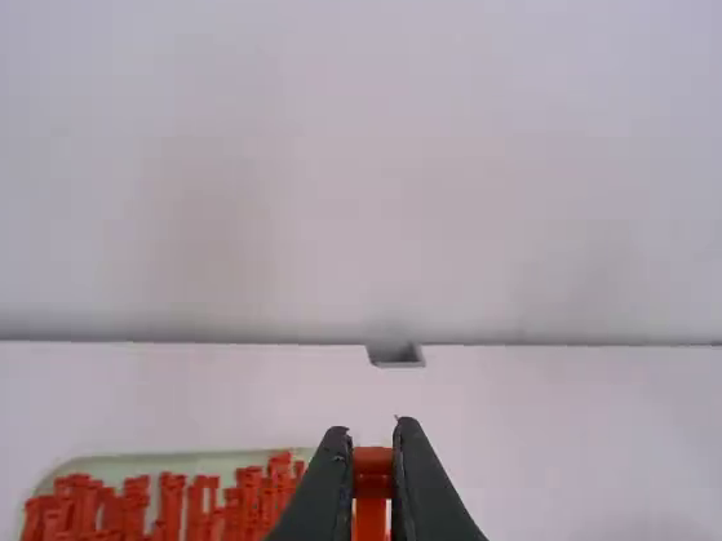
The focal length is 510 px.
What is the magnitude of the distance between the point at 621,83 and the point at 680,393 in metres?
0.43

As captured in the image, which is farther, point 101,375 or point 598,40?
point 101,375

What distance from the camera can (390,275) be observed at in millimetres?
542

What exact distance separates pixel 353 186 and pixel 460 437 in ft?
0.90

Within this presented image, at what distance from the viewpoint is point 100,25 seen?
1.100 feet

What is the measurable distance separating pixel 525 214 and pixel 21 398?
0.50m

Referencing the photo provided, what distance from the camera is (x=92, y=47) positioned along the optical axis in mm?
343

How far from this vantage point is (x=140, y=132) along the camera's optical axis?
389 mm

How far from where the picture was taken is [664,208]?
21.89 inches

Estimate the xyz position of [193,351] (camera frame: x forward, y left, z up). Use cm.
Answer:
(51.2, 16.9, -8.2)

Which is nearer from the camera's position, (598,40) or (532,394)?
(598,40)

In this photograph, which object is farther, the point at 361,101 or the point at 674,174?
the point at 674,174

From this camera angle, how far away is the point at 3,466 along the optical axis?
0.39m

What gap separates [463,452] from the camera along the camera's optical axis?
50.1 centimetres

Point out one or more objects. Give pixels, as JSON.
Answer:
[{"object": "red cable tie", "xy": [371, 518]}]

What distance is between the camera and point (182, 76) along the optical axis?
0.37 metres

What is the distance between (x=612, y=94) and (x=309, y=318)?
373mm

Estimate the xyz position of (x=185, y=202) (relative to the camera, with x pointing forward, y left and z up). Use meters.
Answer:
(0.436, 0.151, 0.059)
